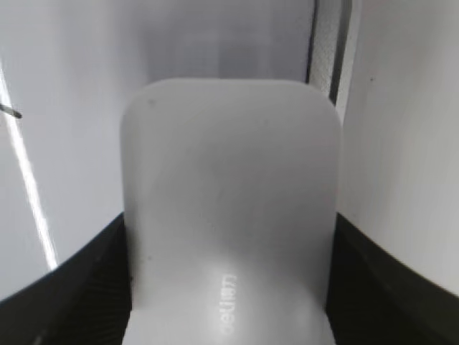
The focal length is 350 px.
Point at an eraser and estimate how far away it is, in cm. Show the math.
Location: (230, 215)
Opposite edges: (124, 212), (335, 212)
Size in pixels = 335 - 124 = 211 px
Actual size ~ 6.0 cm
Depth = focal length * actual size / size in pixels = 350 * 6.0 / 211 = 10.0 cm
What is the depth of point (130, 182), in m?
0.098
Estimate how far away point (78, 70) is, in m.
0.153
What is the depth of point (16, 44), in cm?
14.9
